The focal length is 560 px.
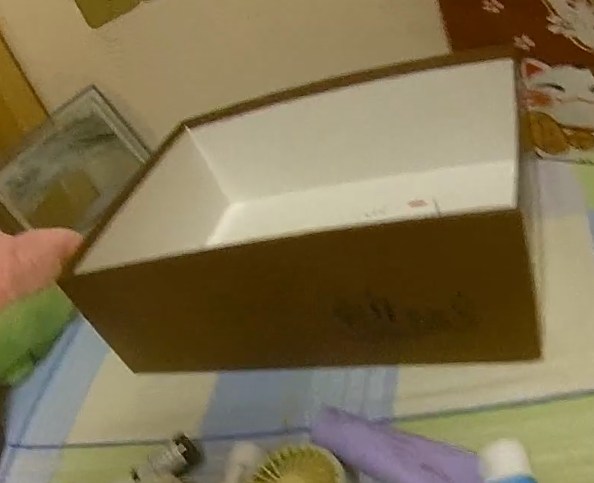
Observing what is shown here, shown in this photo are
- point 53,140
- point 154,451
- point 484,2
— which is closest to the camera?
point 154,451

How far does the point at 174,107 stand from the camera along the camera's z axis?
0.757 meters

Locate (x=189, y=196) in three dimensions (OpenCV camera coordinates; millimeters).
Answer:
(-111, -49, 584)

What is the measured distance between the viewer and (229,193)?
2.084 ft

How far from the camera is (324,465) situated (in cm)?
29.4

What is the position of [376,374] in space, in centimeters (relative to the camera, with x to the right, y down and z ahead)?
(5.3, 8.8, 36.9)

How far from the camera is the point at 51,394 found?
1.675ft

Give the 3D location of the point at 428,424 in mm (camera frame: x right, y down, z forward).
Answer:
(79, 109, 324)

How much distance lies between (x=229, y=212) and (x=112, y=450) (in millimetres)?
300

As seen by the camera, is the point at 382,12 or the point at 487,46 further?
the point at 382,12

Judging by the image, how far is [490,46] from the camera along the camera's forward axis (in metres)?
0.444

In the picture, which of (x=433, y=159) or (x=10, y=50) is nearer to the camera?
(x=433, y=159)

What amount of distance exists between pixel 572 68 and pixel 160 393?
0.434 metres

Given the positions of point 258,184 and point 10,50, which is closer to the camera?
point 258,184

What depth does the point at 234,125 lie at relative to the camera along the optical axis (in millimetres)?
572

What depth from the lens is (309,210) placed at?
56.8 cm

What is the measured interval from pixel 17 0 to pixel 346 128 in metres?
0.523

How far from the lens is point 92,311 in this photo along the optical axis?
0.429 m

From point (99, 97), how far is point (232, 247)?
51.4cm

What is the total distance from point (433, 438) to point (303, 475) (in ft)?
0.270

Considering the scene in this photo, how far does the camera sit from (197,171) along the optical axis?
0.600 metres

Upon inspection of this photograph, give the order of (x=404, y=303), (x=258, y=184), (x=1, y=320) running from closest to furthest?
(x=404, y=303) < (x=1, y=320) < (x=258, y=184)

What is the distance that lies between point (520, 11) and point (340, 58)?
0.290m
